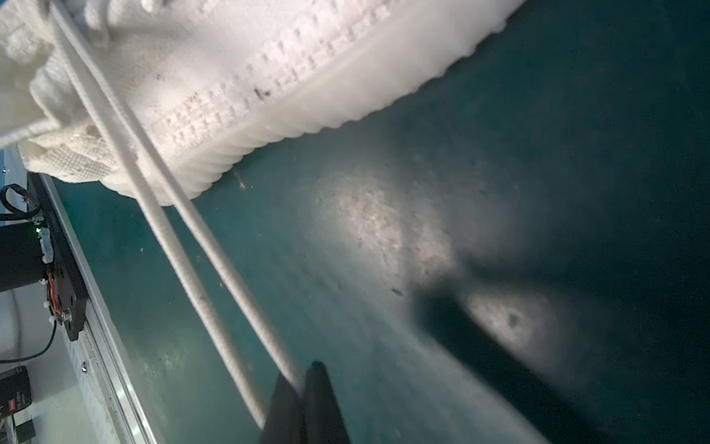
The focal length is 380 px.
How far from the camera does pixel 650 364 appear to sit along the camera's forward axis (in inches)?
3.50

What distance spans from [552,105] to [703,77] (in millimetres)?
22

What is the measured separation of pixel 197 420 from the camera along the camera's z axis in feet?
0.732

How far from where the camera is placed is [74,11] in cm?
8.4

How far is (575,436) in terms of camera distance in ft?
0.331

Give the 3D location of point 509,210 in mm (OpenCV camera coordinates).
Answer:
(36, -3, 97)

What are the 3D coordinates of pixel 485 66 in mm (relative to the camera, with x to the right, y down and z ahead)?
(30, -35, 92)

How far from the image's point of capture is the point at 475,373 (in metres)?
0.112

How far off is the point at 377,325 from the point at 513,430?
0.136 feet

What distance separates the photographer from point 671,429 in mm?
90

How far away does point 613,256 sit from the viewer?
8.7 centimetres

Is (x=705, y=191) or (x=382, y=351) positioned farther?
(x=382, y=351)

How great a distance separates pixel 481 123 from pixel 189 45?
0.077 metres

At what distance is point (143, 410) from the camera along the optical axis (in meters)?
0.278

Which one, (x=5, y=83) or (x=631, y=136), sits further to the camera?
(x=5, y=83)

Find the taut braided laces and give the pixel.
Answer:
(176,197)
